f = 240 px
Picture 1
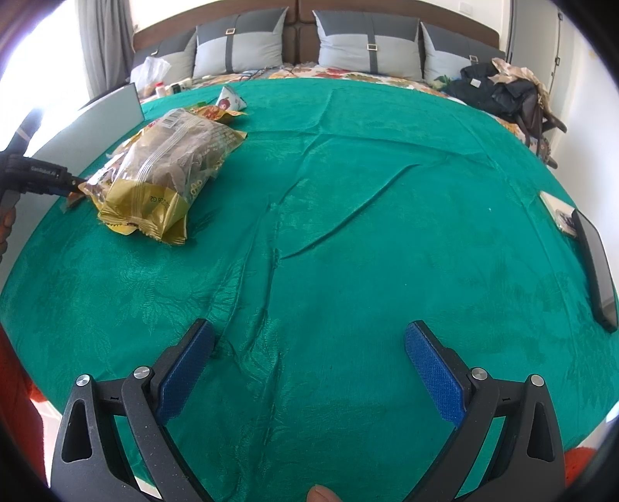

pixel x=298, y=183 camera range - 18.5 cm
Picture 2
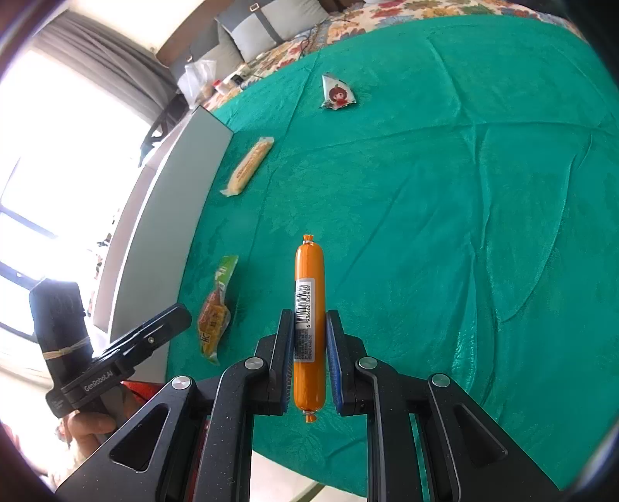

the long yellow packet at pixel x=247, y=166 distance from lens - 30.6 cm
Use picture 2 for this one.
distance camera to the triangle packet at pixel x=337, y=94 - 25.0 cm
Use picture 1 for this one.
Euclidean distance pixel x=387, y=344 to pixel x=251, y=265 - 8.6 cm
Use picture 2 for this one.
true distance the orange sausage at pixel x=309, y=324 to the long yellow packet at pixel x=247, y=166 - 26.5 cm
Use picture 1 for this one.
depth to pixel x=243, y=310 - 11.8 cm
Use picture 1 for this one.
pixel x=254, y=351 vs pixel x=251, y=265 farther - Pixel x=251, y=265
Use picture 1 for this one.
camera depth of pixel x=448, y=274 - 13.1 cm
